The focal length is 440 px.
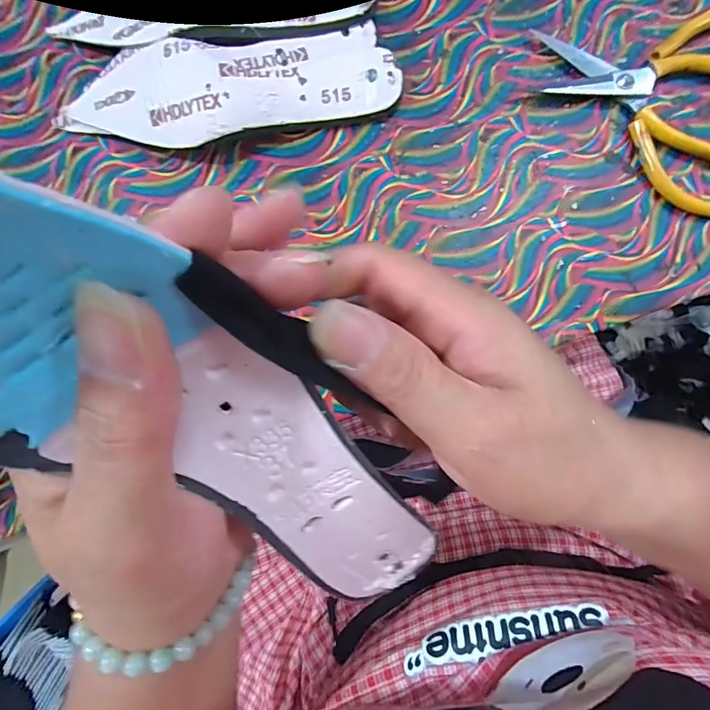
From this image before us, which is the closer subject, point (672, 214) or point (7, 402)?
point (7, 402)

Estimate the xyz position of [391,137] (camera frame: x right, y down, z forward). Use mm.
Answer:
(28, -163, 329)

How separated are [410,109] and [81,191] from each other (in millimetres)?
256

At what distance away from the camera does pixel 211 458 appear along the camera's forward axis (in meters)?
0.128

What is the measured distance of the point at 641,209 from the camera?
0.315 meters

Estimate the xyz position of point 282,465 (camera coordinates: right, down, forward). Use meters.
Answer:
(-0.023, 0.034, 0.136)

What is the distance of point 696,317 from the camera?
0.951m

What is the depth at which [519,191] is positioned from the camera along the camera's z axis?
0.320 meters

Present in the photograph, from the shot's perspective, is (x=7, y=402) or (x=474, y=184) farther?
(x=474, y=184)

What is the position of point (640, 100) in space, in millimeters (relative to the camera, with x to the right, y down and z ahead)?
(206, -184, 316)

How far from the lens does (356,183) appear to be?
32.6 centimetres

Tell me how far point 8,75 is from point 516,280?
16.80 inches

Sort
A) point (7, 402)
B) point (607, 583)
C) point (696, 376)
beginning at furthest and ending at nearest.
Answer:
point (696, 376) > point (607, 583) > point (7, 402)

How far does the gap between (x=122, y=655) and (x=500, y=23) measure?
0.439m

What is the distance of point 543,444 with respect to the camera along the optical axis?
0.423 ft

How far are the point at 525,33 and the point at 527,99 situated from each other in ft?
0.167

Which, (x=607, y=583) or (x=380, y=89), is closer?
(x=607, y=583)

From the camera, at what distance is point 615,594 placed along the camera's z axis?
251 mm

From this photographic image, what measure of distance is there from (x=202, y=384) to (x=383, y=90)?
28.8 cm

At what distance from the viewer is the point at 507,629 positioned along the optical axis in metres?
0.237

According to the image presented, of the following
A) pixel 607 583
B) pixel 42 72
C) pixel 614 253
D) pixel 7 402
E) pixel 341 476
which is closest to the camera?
pixel 7 402

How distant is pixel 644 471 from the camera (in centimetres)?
14.8

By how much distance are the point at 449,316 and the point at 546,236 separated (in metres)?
0.224
